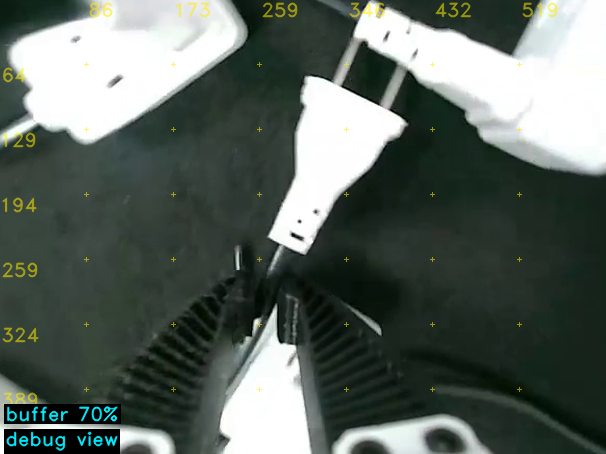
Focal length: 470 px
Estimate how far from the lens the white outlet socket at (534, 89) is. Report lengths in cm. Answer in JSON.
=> {"estimate_cm": 9.3}
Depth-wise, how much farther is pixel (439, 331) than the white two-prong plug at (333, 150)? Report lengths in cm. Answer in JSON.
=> {"estimate_cm": 4.4}
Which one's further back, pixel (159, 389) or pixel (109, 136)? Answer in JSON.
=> {"estimate": "pixel (109, 136)"}
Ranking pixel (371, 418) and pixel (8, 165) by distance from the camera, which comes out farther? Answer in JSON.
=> {"estimate": "pixel (8, 165)"}
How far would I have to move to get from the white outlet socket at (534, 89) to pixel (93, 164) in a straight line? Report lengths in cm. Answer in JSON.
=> {"estimate_cm": 11.4}
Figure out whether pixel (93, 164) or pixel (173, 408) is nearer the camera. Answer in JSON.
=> {"estimate": "pixel (173, 408)"}
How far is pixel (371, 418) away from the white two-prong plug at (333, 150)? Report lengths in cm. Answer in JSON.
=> {"estimate_cm": 5.6}
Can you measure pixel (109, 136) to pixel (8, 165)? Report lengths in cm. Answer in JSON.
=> {"estimate_cm": 3.3}
